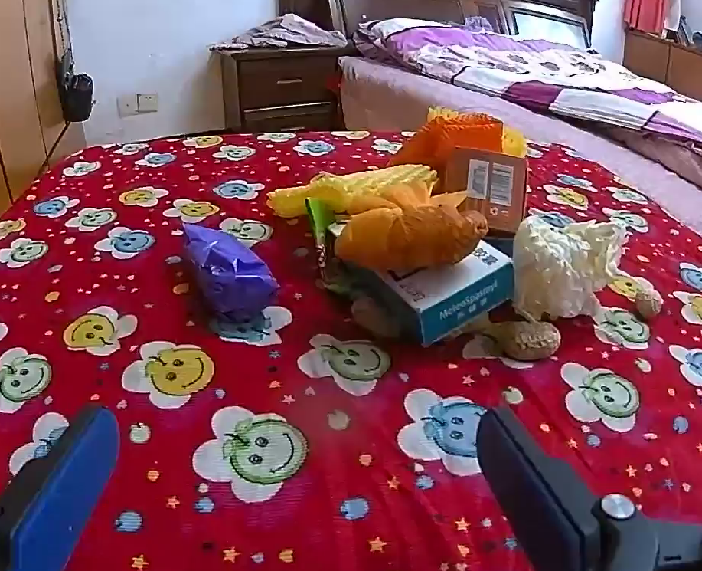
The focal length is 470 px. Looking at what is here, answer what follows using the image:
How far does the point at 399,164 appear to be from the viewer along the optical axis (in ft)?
0.998

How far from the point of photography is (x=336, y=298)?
0.229m

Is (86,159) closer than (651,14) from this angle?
Yes

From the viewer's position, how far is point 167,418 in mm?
160

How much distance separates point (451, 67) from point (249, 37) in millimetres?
815

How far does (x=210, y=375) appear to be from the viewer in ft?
0.587

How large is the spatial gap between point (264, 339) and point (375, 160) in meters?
0.243

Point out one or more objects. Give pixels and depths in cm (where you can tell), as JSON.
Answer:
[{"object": "orange foam net", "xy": [451, 139]}, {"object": "red smiley-print tablecloth", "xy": [305, 537], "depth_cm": 12.6}, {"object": "blue-white box", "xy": [448, 293], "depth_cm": 18.0}, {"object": "brown carton", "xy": [486, 185], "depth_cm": 24.6}, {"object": "crumpled white foam net", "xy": [561, 261]}, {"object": "purple wrapper", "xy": [230, 274], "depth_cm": 19.5}]

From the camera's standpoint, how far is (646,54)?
2.581m

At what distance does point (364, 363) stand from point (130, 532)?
11.0 centimetres

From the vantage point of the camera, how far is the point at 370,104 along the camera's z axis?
154.2cm

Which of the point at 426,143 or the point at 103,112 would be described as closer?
the point at 426,143

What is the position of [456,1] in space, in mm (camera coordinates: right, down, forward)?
(554, -1380, 1971)

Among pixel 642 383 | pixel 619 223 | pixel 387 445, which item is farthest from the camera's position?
pixel 619 223

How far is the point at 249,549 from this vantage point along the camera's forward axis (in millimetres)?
121

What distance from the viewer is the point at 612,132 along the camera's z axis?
0.993 metres

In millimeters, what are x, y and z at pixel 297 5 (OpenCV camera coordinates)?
(-206, -1217, 1786)

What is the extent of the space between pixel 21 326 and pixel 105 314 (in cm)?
4.7
